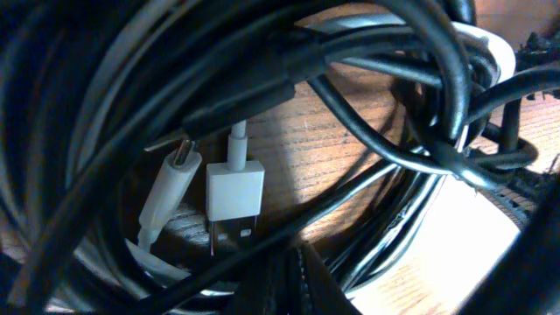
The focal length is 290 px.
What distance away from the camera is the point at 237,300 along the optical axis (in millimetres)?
61

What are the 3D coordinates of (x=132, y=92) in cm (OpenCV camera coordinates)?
(-2.5, -1.1, 4.7)

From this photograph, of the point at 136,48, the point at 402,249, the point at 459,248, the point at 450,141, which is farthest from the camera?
the point at 459,248

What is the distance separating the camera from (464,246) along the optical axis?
18.1 centimetres

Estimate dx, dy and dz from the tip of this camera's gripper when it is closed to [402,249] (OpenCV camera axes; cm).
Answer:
(4.9, 0.2, 1.6)

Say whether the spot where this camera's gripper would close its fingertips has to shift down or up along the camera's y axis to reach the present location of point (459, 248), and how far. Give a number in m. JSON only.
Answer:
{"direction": "down", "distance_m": 0.025}

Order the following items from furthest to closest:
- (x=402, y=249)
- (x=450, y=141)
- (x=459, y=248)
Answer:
1. (x=459, y=248)
2. (x=402, y=249)
3. (x=450, y=141)

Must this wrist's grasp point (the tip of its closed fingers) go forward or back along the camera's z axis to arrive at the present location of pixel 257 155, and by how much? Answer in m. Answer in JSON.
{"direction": "back", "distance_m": 0.022}

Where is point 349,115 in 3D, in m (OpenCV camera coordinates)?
(0.017, -0.011, 0.072)

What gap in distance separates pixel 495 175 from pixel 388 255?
5.2 cm

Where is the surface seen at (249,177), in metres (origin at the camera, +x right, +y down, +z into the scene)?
(-0.007, 0.004, 0.063)

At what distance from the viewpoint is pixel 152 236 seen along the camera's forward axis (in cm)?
6.1

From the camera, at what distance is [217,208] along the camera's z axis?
2.50 inches

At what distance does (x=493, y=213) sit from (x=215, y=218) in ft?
0.61

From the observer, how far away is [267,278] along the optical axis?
0.07 metres

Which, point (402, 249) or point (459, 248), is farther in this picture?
point (459, 248)

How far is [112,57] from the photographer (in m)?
0.04

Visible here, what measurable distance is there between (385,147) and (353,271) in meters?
0.05

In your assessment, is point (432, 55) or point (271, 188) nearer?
point (432, 55)

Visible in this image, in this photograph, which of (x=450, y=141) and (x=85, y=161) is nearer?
(x=85, y=161)

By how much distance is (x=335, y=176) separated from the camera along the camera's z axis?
0.09m

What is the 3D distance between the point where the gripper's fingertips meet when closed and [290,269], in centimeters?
1.5

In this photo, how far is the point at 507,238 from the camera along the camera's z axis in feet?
0.71

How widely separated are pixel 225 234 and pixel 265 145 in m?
0.03

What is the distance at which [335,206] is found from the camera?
0.09m

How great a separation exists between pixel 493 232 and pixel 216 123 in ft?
0.72

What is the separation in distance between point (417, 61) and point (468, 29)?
0.086ft
